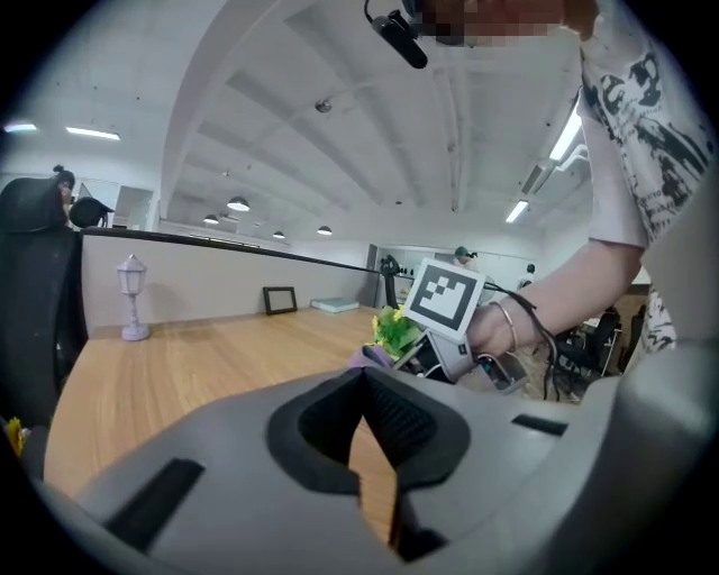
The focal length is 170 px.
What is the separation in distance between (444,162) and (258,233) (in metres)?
6.657

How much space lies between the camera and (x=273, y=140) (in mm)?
2686

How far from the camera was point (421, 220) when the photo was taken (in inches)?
211.08

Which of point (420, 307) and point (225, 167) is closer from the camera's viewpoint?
point (420, 307)

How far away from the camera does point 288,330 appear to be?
1.654 ft

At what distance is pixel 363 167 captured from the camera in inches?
148.11

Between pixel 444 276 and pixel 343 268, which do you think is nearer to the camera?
pixel 444 276

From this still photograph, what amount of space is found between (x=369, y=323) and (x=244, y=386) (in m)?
0.549

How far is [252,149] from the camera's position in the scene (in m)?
2.802

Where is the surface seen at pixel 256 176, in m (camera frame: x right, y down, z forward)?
(-2.848, -2.979, 3.739)

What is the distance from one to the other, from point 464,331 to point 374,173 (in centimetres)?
484.8

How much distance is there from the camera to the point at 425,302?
6.26 inches

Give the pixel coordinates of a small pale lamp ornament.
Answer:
(132,293)

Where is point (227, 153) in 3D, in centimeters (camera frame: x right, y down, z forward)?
(-301.3, -299.6, 263.3)

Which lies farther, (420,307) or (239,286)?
(239,286)

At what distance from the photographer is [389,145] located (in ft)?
9.164

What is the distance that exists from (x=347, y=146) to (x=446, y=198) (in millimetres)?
3190

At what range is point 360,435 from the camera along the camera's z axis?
7.11 inches
